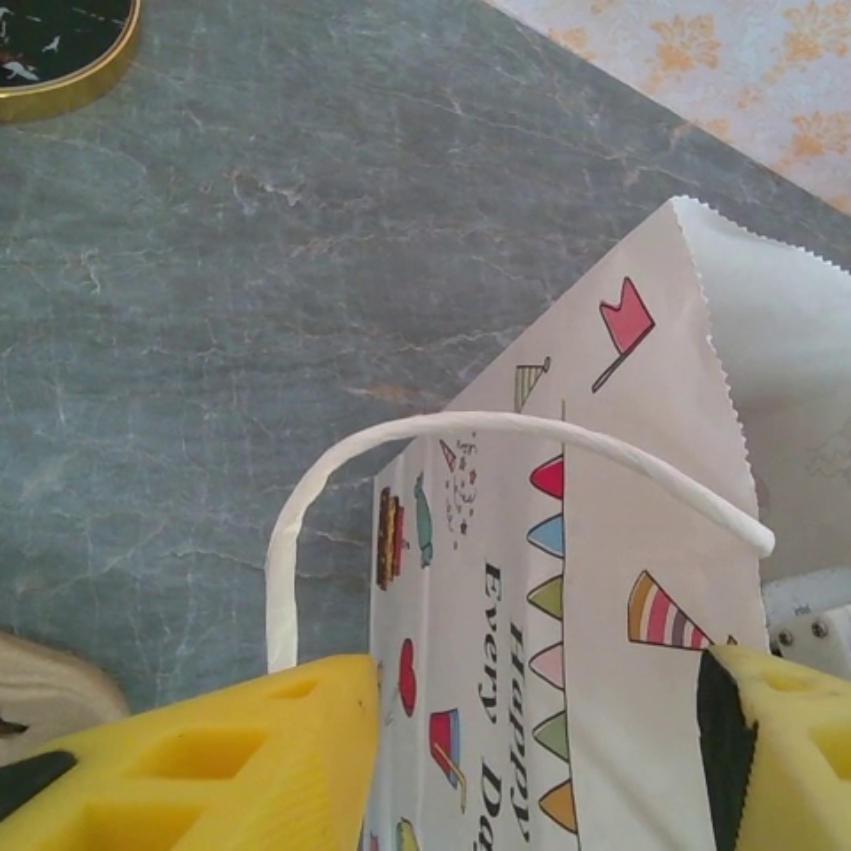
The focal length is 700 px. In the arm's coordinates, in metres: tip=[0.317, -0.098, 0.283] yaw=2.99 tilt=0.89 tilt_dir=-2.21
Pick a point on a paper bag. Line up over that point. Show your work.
Paper bag: at (548, 598)
Spot straight below the gripper: (248, 659)
Offset right in the picture ≈ 0.036 m
Offset up in the picture ≈ 0.017 m
Picture right, in the arm's axes = (cos(yaw), sin(yaw)) = (cos(2.99), sin(2.99)) = (-0.989, 0.151)
Picture up, in the arm's axes = (-sin(yaw), cos(yaw)) = (-0.151, -0.989)
Move = offset right · picture right + offset up · picture up = 0.036 · (-0.989, 0.151) + 0.017 · (-0.151, -0.989) = (-0.038, -0.011) m
Goal = tip + move = (0.317, -0.098) + (-0.038, -0.011) = (0.279, -0.109) m
Length of the move = √((-0.038)² + (-0.011)²) = 0.040 m
Already lined up (within 0.02 m)? 0.040 ≥ 0.02, so no
